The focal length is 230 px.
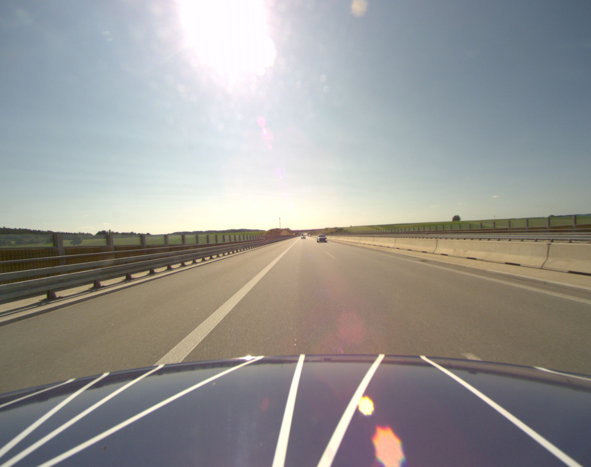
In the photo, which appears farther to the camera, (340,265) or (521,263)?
(340,265)

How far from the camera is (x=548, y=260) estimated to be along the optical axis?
6992 millimetres

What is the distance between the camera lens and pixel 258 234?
4168cm

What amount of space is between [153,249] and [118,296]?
5.61 metres

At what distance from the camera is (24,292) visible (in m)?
5.43

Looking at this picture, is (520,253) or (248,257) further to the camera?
(248,257)

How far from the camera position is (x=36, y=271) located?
6992mm

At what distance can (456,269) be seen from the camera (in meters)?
9.41

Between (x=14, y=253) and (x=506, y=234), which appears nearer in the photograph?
(x=14, y=253)

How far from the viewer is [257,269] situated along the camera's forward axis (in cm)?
1187

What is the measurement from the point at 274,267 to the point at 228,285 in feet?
13.6

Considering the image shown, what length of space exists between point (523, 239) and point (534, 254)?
20220 mm

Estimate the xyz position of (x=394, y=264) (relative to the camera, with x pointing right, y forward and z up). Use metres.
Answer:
(4.91, 11.44, -1.56)

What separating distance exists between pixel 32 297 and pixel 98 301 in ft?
4.29

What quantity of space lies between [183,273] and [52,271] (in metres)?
4.43

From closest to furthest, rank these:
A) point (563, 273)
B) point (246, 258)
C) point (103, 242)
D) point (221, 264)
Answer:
point (563, 273), point (103, 242), point (221, 264), point (246, 258)

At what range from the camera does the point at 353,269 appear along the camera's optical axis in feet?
34.9

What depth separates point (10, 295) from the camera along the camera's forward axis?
5174 millimetres

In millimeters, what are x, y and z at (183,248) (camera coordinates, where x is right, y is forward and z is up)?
(-7008, 14949, -926)

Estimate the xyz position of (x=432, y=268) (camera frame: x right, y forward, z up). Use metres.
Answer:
(6.00, 10.05, -1.52)

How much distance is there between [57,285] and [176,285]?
3.01m

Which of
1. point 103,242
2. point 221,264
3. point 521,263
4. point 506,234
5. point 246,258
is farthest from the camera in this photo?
point 506,234

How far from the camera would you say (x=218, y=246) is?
70.5ft
